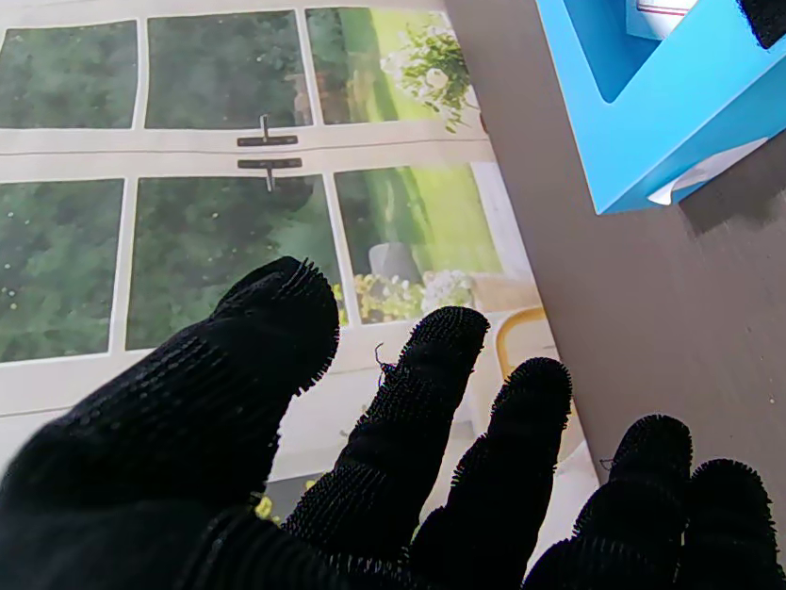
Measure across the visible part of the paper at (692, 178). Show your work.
Real size ≈ 5.9 cm
Endpoints: (654, 202), (754, 140)
Apparent size = √((754 − 654)² + (202 − 140)²) = 118 px
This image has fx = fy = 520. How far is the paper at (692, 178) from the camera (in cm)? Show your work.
Distance = focal length × real size ÷ apparent size = 520 × 5.9 ÷ 118 = 26.0 cm
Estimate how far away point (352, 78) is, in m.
0.66
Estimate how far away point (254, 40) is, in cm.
65.7
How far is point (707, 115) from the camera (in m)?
0.22
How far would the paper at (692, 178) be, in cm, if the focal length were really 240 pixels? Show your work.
Distance = focal length × real size ÷ apparent size = 240 × 5.9 ÷ 118 = 12.0 cm
